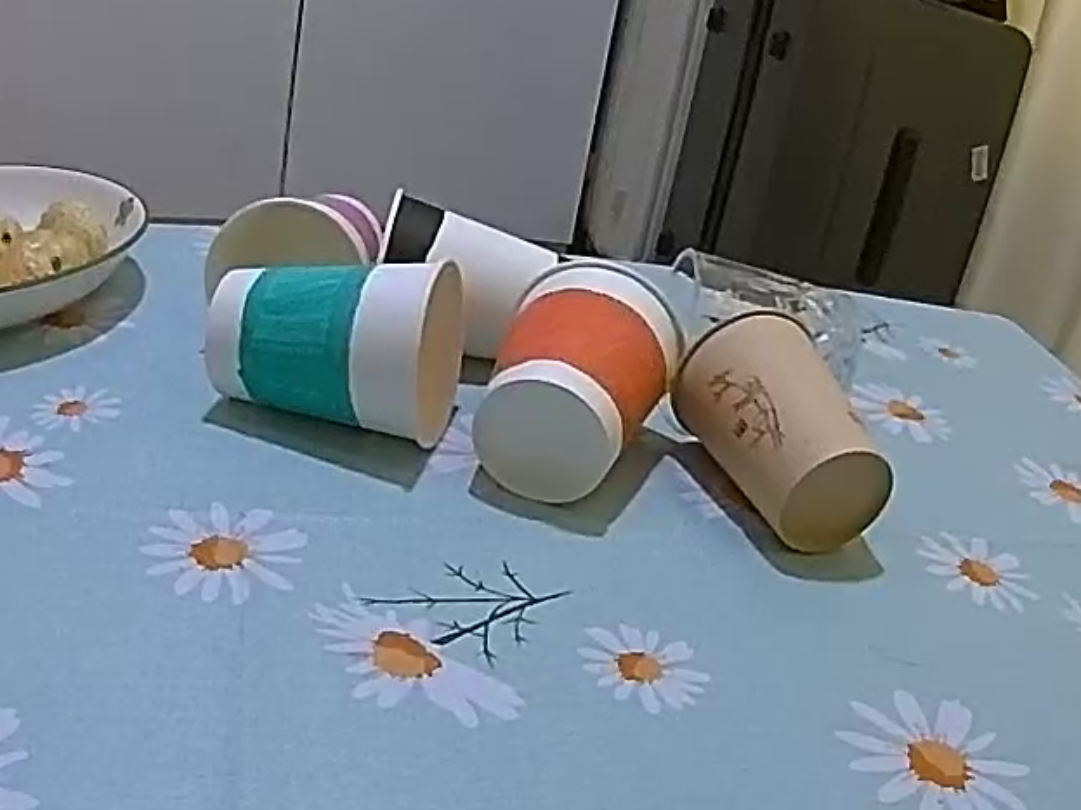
Taking the teal-banded cup at (356, 347) as the fixed target, in which direction, right or left, must the plain brown cup at (752, 396) travel within the frame?
=> left
If the orange-banded cup at (587, 356) were picked up and set down at the teal-banded cup at (356, 347), which way would it have moved across the image: left or right?
=> left
Looking at this image, is the orange-banded cup at (587, 356) too wide for a gripper whose fingers open to 1.8 inches? (yes/no)
=> yes
